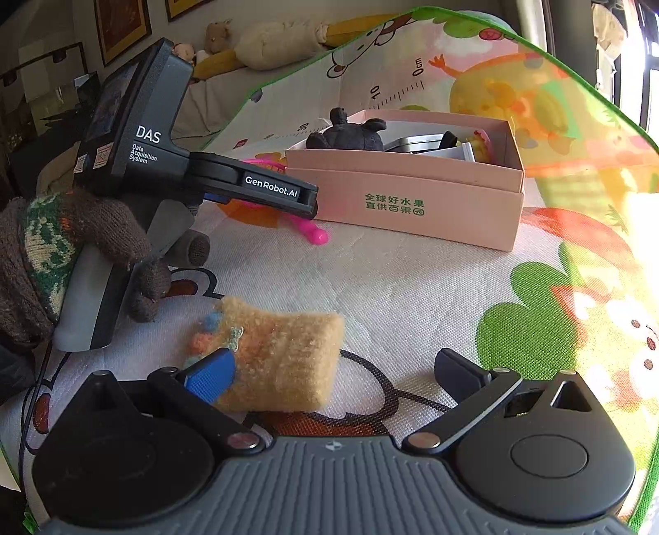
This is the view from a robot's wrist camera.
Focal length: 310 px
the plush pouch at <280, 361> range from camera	14.2 centimetres
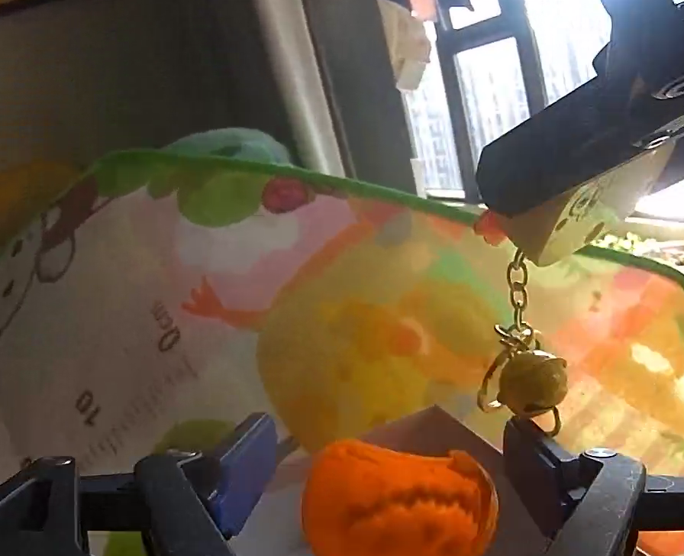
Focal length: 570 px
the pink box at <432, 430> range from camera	34.3 centimetres
